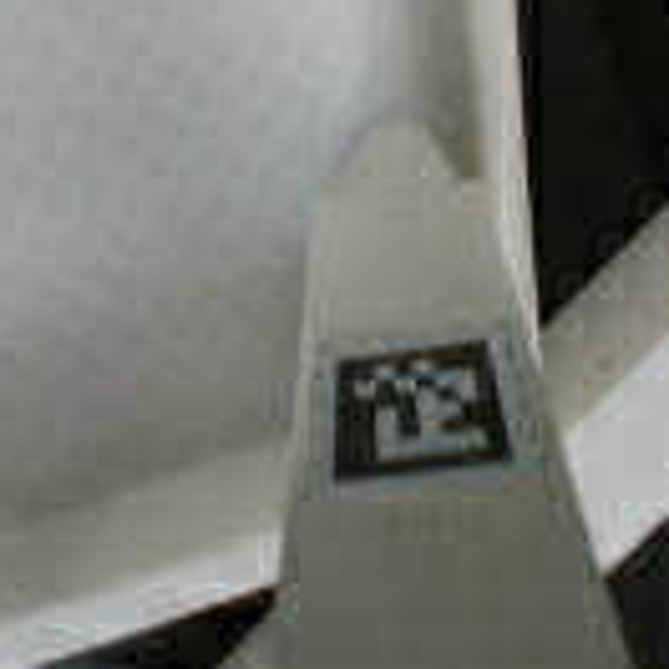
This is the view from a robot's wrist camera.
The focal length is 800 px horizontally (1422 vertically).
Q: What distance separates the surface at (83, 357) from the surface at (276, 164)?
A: A straight line from the surface at (83, 357) to the surface at (276, 164) would be 58 millimeters long.
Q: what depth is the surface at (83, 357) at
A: Seen from the camera, the surface at (83, 357) lies at a depth of 187 millimeters.
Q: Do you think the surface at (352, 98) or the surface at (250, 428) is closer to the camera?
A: Out of the surface at (352, 98) and the surface at (250, 428), closest to the camera is the surface at (352, 98).
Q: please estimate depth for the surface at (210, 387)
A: As far as I can tell, the surface at (210, 387) is 177 millimeters from the camera.
